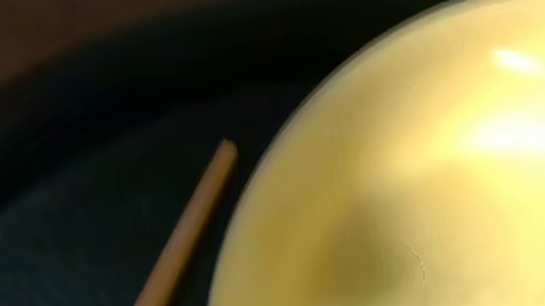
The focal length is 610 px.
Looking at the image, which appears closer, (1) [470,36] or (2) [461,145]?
(1) [470,36]

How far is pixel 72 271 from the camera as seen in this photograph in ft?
0.477

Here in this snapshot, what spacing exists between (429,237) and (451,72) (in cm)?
4.3

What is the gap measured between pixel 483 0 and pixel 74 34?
0.105 meters

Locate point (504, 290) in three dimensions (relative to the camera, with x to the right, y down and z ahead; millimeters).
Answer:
(52, 31, 131)

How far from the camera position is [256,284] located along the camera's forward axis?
112 millimetres

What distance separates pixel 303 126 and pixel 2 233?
8.6 cm

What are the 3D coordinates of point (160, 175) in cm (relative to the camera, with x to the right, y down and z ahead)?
(-2.6, 0.6, 14.7)

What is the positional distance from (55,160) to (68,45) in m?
0.031

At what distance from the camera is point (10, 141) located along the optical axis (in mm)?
141

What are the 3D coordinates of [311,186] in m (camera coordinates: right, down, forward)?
(0.008, 0.007, 0.119)

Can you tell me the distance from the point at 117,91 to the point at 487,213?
8.8cm

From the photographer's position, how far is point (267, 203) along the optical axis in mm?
109

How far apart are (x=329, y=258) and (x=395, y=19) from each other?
5.5 cm

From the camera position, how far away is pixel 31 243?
0.148m

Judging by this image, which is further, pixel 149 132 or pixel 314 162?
pixel 149 132

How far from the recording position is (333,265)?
0.132m

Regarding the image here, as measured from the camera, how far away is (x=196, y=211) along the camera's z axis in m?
0.143

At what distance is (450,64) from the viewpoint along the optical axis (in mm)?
107

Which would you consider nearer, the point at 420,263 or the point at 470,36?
the point at 470,36

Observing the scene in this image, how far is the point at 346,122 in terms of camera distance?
0.364ft
